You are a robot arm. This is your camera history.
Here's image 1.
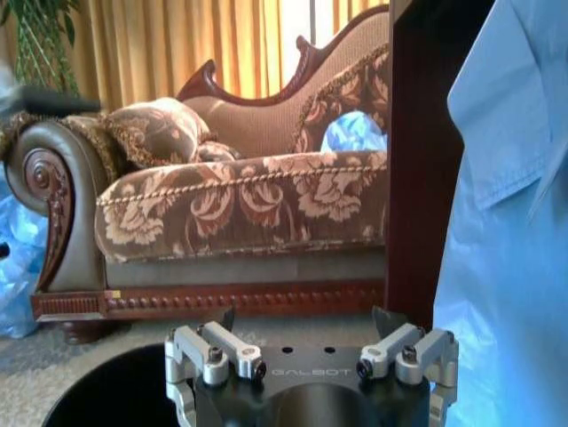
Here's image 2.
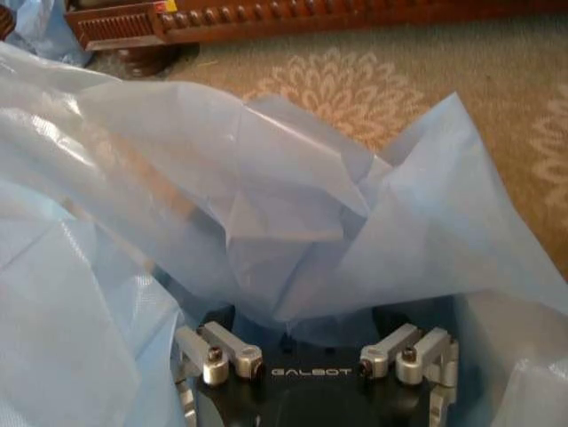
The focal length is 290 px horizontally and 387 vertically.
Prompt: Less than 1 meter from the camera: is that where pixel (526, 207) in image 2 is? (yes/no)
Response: yes

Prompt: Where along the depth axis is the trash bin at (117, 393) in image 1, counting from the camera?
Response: Around 0.482 meters.

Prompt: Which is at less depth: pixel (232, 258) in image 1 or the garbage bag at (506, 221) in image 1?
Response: It's the garbage bag at (506, 221) in image 1.

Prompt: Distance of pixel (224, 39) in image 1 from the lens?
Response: About 2.307 meters from the camera.

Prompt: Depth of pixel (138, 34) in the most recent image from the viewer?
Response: 0.723 meters from the camera.

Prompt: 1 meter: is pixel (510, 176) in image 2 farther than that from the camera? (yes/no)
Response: no

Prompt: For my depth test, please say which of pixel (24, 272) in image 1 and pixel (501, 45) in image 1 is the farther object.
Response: I'd go with pixel (24, 272) in image 1.

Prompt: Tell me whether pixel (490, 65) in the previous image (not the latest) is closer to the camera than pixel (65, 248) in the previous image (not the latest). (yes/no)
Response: yes

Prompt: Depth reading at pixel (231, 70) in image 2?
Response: I'd estimate 0.769 meters.

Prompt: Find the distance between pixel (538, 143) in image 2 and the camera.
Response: Pixel (538, 143) in image 2 sits about 0.505 meters away.

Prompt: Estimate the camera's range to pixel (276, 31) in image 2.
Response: The camera is 0.657 meters from pixel (276, 31) in image 2.

